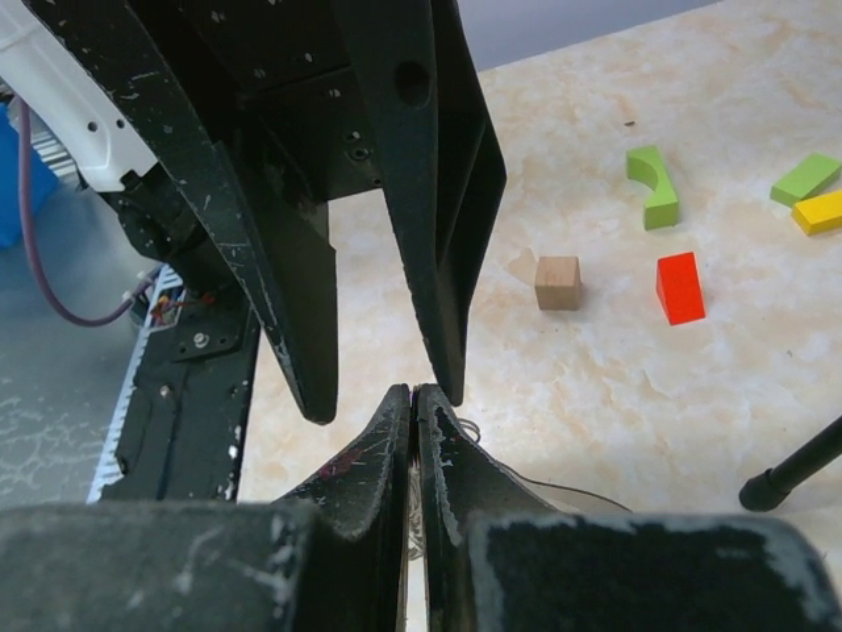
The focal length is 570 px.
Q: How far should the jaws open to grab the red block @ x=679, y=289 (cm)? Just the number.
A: 3.0
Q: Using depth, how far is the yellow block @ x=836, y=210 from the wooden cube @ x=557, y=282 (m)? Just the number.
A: 0.212
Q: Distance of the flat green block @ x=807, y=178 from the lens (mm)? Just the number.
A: 438
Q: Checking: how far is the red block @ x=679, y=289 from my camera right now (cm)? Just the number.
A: 40.3
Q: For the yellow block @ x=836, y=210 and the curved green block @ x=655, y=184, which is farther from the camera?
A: curved green block
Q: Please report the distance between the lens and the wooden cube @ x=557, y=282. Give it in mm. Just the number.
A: 422
